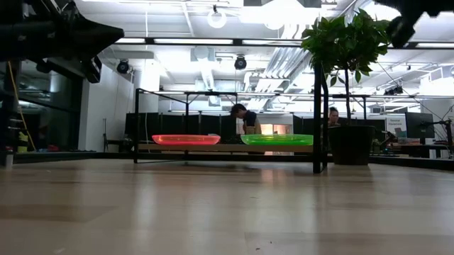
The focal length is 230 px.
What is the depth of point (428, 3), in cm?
37.6
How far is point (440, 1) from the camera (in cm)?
36.4
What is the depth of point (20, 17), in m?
0.39
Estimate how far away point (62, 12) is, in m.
0.37
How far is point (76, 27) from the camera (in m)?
0.37
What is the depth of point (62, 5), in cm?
39.3
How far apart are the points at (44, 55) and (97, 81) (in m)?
0.09
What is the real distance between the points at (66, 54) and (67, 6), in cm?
9.2
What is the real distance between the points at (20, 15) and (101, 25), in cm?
13.7
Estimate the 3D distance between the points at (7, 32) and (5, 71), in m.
0.07
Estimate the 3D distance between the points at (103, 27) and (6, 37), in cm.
14.0
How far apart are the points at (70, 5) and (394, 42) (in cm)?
60.2
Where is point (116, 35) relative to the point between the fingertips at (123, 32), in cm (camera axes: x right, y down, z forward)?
-0.8, 0.8, -0.6
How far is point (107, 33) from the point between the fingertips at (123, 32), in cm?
2.7
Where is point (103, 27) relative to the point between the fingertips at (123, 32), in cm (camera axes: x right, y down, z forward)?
-2.6, -0.3, -1.3
